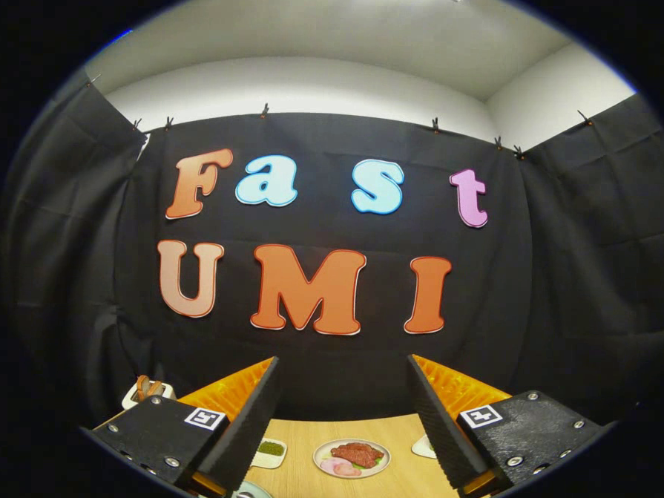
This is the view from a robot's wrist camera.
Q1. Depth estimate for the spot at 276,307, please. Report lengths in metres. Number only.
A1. 0.76

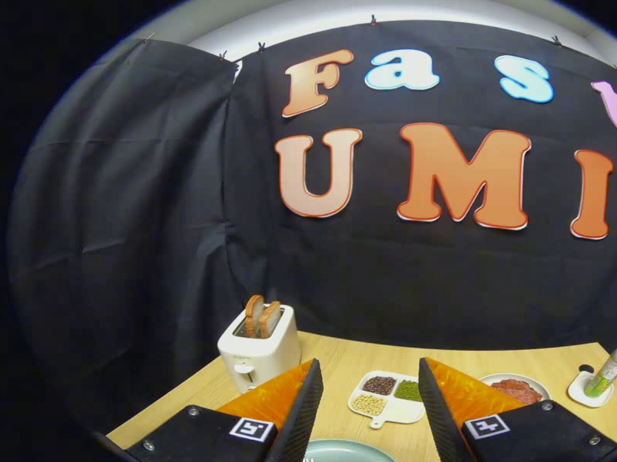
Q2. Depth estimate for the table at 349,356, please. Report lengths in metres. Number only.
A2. 0.62

